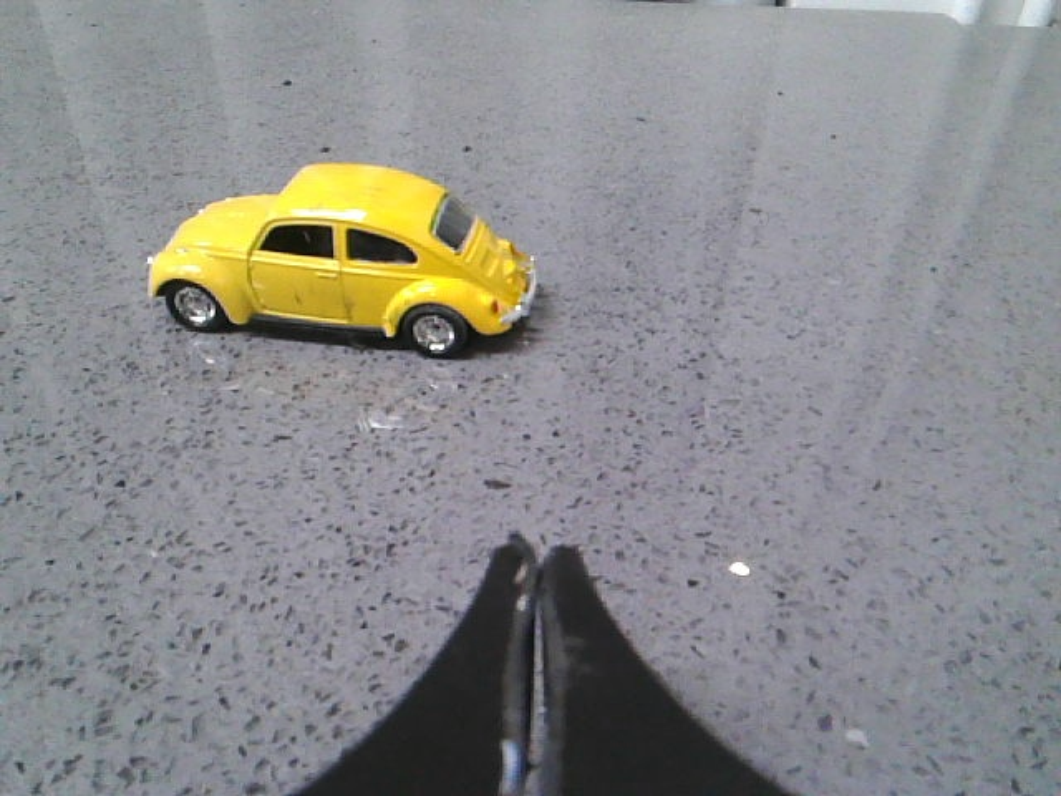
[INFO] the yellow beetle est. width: 0.048 metres
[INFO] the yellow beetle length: 0.106 metres
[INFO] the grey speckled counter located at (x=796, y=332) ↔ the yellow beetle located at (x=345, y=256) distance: 0.135 metres
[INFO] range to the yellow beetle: 0.221 metres
